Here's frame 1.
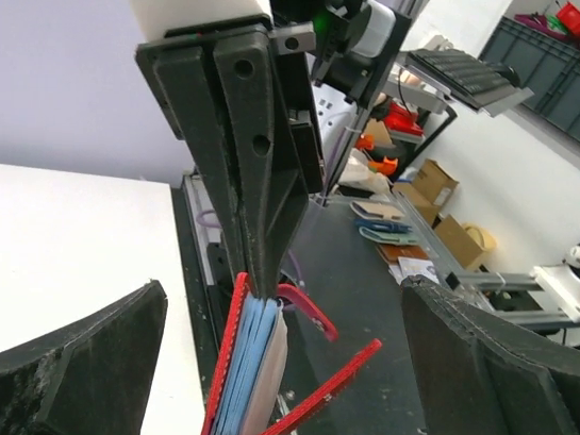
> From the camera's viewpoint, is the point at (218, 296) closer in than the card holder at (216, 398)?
No.
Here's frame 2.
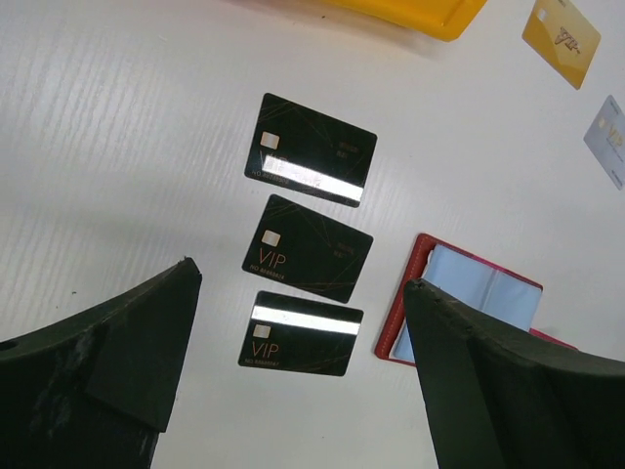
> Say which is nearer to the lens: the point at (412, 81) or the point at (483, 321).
The point at (483, 321).
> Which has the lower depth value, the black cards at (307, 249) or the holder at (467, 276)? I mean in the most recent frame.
The black cards.
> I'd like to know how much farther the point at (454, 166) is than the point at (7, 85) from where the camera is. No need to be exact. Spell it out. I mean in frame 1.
Two hundred nineteen centimetres.
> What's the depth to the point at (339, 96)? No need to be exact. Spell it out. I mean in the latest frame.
Twenty-six centimetres.
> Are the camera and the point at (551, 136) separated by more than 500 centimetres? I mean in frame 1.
No.
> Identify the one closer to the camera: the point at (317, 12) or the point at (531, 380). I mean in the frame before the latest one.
The point at (531, 380).
